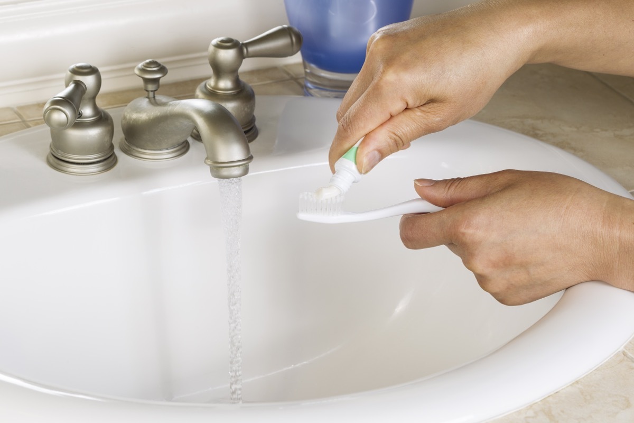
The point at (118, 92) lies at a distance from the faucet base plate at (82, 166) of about 0.15 m.
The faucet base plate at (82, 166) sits 0.77 m from the camera.
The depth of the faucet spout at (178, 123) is 0.75 m.
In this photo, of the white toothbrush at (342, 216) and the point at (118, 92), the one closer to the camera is the white toothbrush at (342, 216).
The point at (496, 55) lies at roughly 0.72 m from the camera.
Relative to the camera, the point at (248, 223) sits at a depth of 0.83 m.
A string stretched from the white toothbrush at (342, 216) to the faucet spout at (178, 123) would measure 0.14 m.
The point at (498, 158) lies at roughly 0.83 m from the camera.
